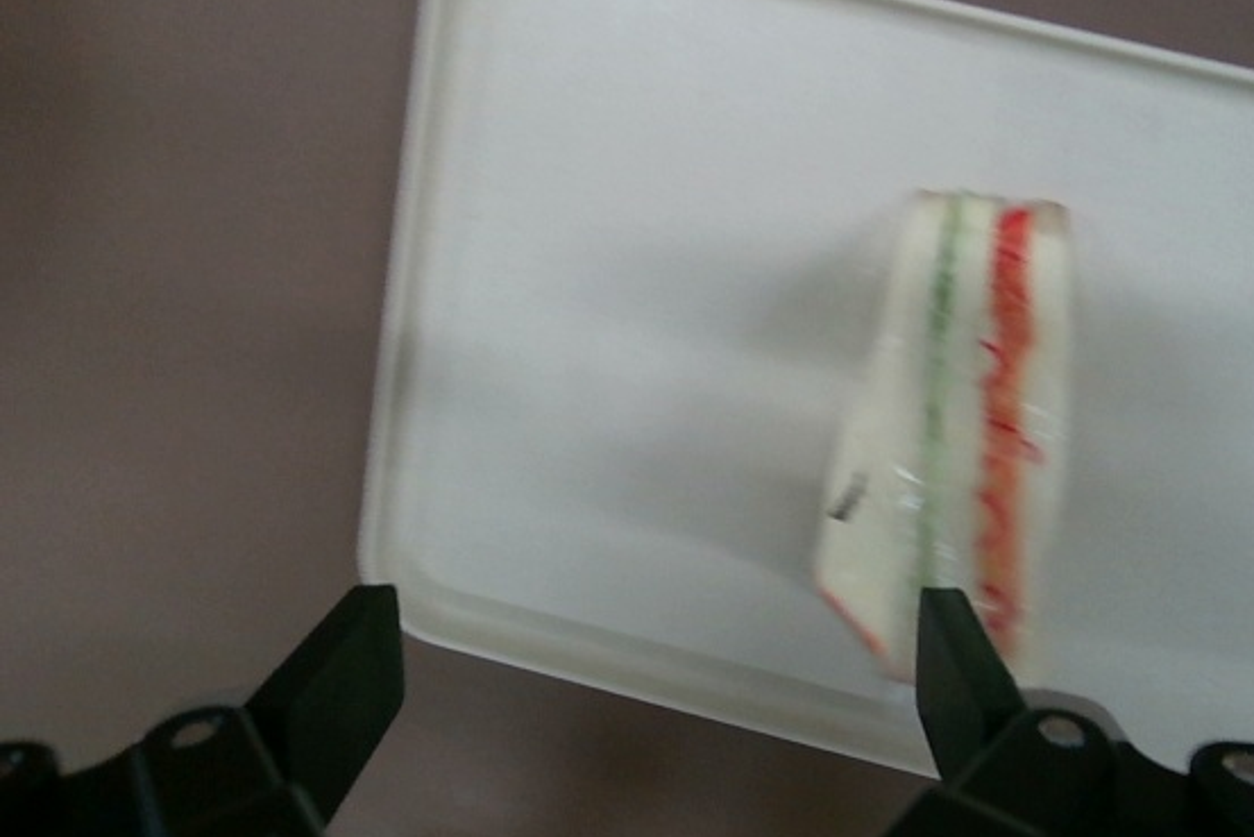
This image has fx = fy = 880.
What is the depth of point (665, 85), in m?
0.286
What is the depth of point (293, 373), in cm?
33.0
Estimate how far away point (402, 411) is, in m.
0.326
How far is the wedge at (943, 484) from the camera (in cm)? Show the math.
Physical size ~ 15.4 cm
Endpoints: (901, 678), (1007, 200)
Size in the image = sqrt((1007 - 901)**2 + (678 - 200)**2) = 490 px
Depth = focal length * physical size / size in the image = 880 * 15.4 / 490 = 27.7 cm
